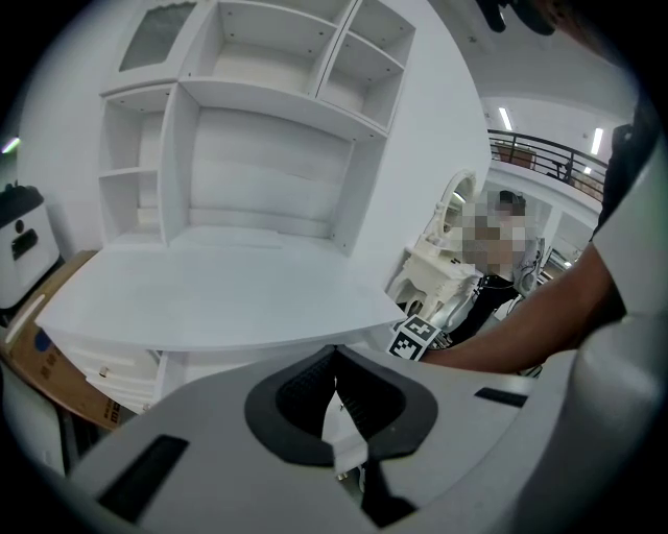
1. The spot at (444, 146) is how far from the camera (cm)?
83.3cm or so.
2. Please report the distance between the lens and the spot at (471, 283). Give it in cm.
Approximately 122.4cm.
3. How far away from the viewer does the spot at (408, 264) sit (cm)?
Roughly 122.6cm.
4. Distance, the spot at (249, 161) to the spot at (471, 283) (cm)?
Roughly 189.8cm in a straight line.
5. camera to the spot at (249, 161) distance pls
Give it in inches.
The spot at (249, 161) sits about 21.1in away.
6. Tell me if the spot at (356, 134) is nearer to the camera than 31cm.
no
